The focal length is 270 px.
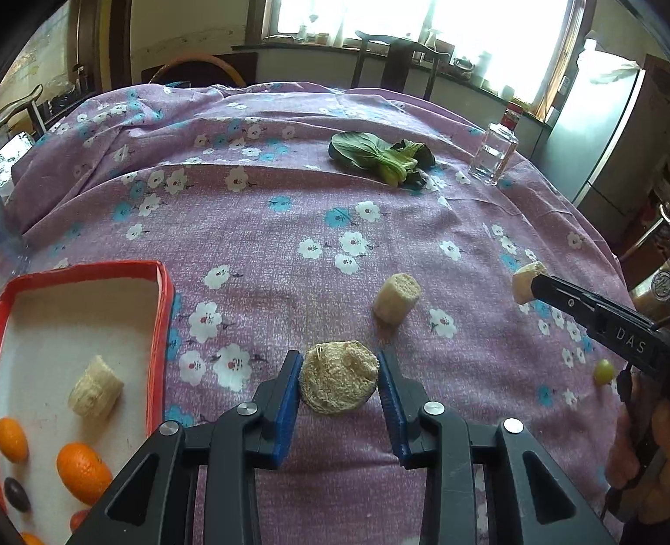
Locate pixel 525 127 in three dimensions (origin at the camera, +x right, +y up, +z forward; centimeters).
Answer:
(117.0, 93.1, 117.0)

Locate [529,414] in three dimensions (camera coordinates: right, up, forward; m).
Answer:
(0.142, -0.101, 0.136)

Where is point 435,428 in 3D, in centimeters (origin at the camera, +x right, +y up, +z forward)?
(3.1, -4.7, 6.7)

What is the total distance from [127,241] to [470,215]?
1.142 feet

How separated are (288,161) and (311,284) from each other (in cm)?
17.4

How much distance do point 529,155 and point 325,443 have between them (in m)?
1.95

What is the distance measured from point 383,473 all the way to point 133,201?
308 mm

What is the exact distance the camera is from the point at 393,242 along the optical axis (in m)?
0.22

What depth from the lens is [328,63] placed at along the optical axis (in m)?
1.09

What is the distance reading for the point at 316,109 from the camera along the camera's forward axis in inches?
16.48

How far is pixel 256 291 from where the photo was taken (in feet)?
0.56

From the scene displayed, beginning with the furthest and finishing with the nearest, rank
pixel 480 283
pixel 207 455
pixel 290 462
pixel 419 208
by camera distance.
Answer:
pixel 419 208
pixel 480 283
pixel 290 462
pixel 207 455

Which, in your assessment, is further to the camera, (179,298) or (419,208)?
(419,208)

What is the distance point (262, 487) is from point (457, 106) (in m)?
1.66

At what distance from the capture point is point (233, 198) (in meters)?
0.23

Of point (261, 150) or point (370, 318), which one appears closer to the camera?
point (370, 318)

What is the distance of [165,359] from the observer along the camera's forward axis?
5.19 inches

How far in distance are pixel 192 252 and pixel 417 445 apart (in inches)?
7.59

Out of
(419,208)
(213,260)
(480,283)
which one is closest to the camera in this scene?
(213,260)

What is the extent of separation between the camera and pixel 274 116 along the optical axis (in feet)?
1.23

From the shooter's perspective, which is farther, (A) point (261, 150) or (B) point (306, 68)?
(B) point (306, 68)

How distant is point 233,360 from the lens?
141 mm

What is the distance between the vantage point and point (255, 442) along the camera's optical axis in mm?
66
